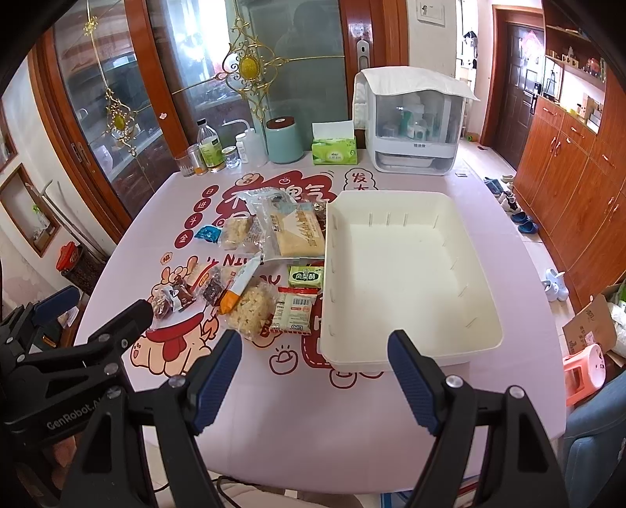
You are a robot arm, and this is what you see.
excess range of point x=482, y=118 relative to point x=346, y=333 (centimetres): 167.8
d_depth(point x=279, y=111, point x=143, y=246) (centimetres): 11.0
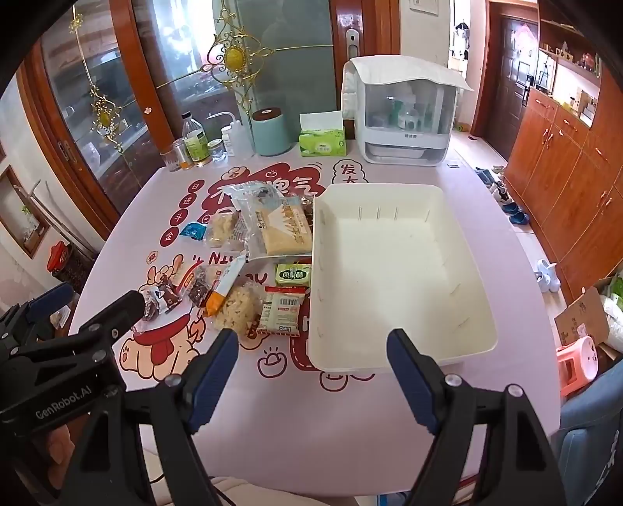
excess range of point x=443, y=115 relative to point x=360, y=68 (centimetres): 6.6
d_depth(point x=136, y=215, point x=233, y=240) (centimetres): 17.3
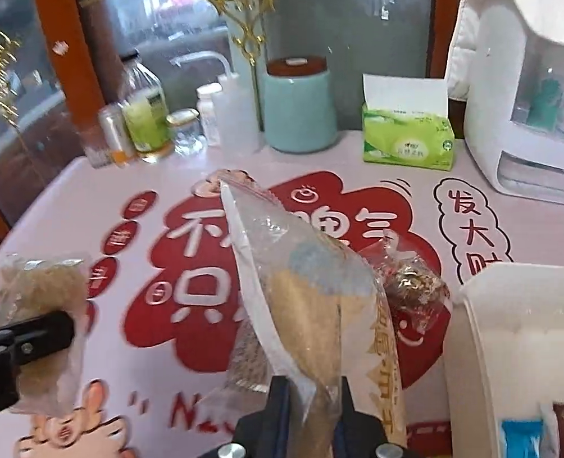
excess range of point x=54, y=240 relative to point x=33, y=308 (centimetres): 32.0
